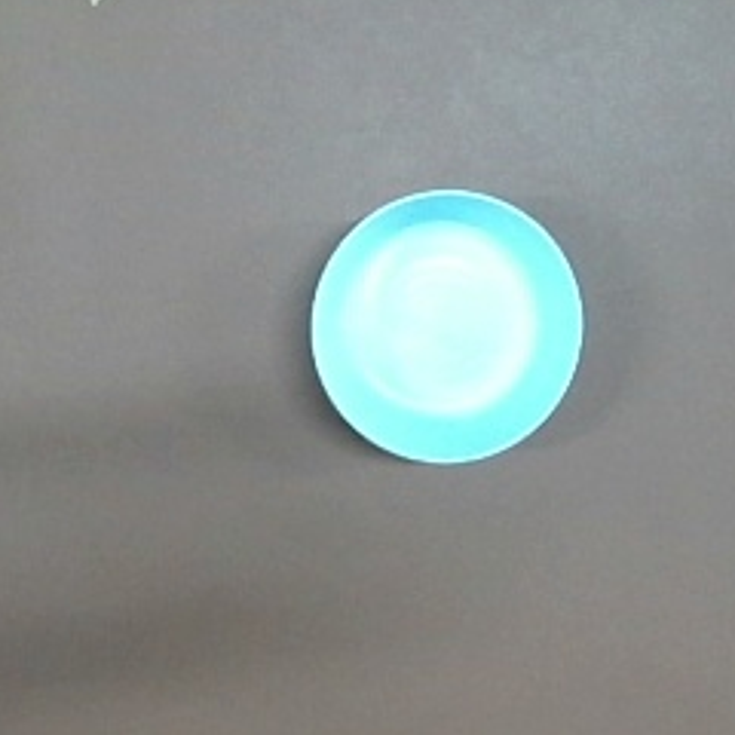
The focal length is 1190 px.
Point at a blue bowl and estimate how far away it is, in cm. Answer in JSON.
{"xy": [448, 304], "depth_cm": 55.1}
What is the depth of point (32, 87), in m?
0.539
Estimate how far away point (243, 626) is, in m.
0.594
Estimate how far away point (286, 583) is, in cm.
59.0
